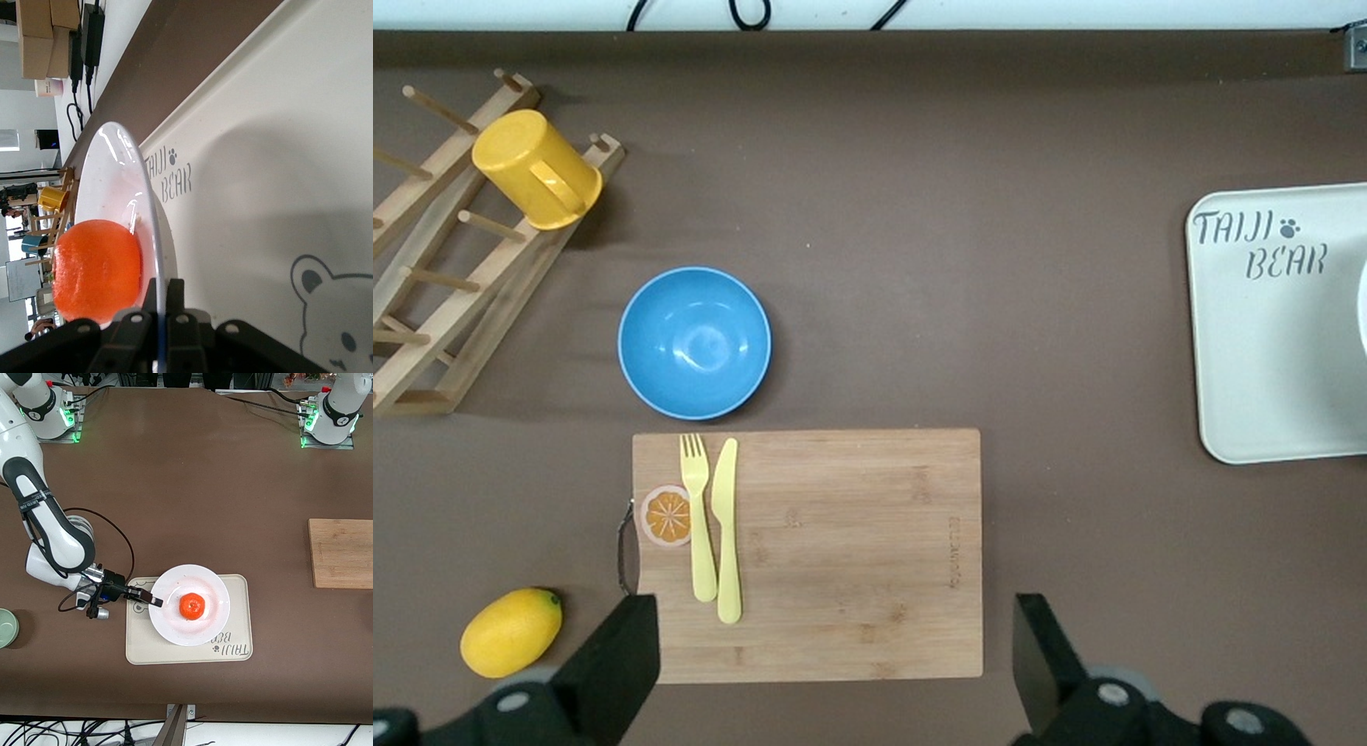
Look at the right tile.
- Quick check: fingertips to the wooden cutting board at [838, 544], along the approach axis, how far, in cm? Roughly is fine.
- 39 cm.
